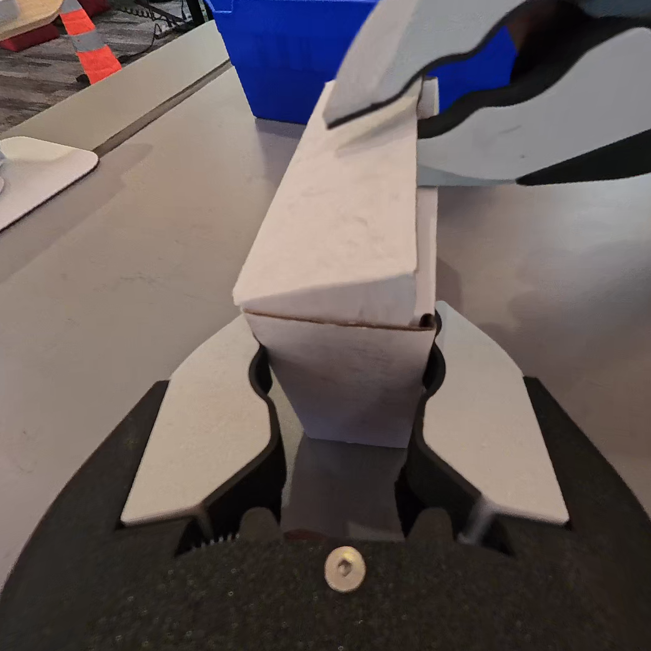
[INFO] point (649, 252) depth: 8.4 inches
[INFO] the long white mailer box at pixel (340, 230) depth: 3.6 inches
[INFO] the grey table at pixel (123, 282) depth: 10.4 inches
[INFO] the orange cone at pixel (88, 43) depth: 58.2 inches
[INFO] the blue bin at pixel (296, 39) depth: 12.1 inches
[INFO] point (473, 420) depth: 2.9 inches
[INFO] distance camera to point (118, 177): 14.1 inches
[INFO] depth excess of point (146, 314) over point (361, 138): 5.1 inches
